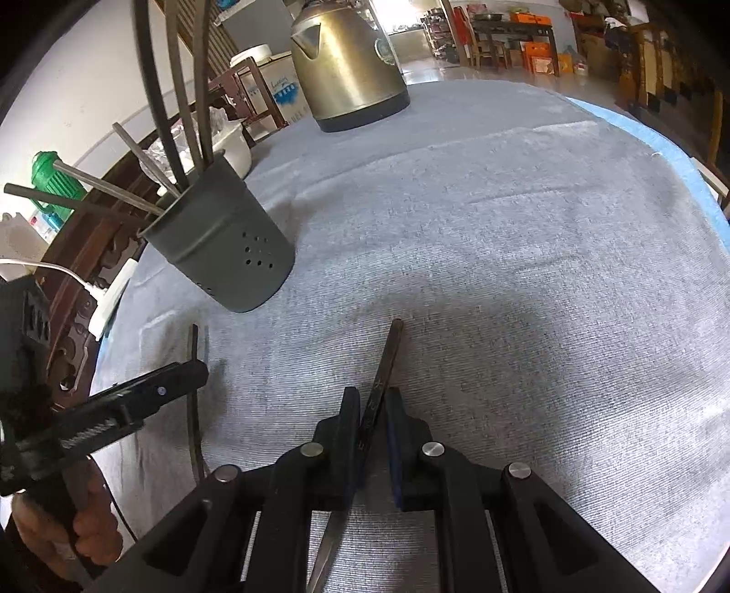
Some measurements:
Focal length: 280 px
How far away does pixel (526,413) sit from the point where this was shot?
Approx. 101 mm.
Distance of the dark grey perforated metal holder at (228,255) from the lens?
Approx. 156 mm.
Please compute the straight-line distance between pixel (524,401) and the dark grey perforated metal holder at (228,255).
Approx. 180 mm.
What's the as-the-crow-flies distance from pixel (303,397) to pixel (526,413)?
Approx. 110 mm.
